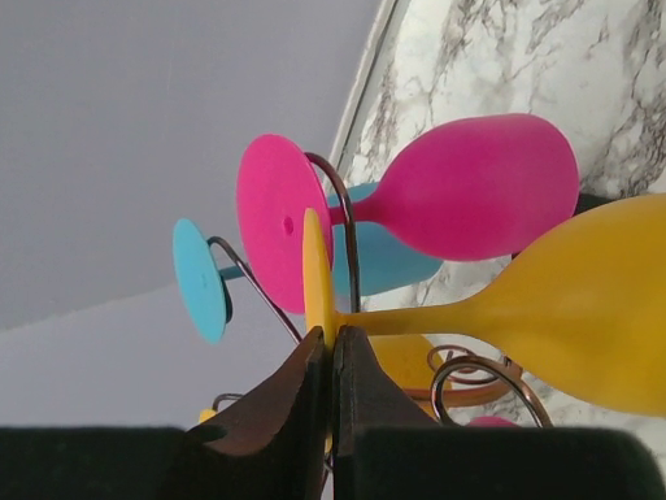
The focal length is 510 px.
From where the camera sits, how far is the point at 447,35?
0.535 metres

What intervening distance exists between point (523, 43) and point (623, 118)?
0.392ft

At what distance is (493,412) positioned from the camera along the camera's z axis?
0.573 m

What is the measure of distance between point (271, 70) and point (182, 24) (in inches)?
4.64

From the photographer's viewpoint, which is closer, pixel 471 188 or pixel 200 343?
pixel 471 188

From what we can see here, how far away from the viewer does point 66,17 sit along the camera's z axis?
44.7 cm

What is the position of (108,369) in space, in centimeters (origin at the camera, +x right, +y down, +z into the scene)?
(-26.5, 14.1, 60.7)

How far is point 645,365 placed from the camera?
0.144 metres

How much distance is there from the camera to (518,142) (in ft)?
0.856

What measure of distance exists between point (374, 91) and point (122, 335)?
1.439 ft

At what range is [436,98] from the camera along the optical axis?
56.0 cm

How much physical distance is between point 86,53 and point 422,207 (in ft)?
1.255

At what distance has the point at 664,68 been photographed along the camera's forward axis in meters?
0.378

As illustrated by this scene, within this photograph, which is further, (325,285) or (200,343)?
(200,343)

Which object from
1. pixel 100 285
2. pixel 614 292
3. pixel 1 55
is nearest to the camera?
pixel 614 292

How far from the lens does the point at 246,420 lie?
0.260ft

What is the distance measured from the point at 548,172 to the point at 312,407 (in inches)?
8.56

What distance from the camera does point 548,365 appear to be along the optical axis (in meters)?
0.157

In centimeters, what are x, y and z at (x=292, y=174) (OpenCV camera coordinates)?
(-1.5, -2.9, 20.0)

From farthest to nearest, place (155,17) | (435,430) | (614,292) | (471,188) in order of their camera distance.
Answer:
(155,17), (471,188), (614,292), (435,430)

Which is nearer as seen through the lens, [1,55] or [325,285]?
[325,285]

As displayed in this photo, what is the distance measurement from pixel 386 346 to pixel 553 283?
247 mm

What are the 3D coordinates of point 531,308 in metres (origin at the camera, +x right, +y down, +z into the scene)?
(0.062, 0.018, 0.155)
